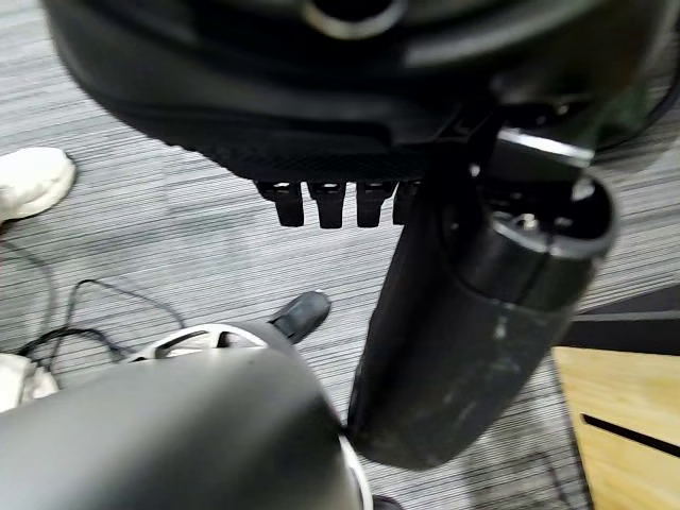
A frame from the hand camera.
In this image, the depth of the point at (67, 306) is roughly 23 inches.
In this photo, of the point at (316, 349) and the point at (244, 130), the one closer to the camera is the point at (244, 130).
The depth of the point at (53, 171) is 25 inches.
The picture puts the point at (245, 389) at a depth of 4 inches.
